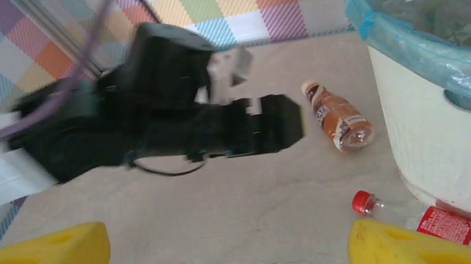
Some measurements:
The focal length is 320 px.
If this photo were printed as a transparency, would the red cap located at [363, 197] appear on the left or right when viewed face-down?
Left
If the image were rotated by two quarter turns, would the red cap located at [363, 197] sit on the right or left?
Left
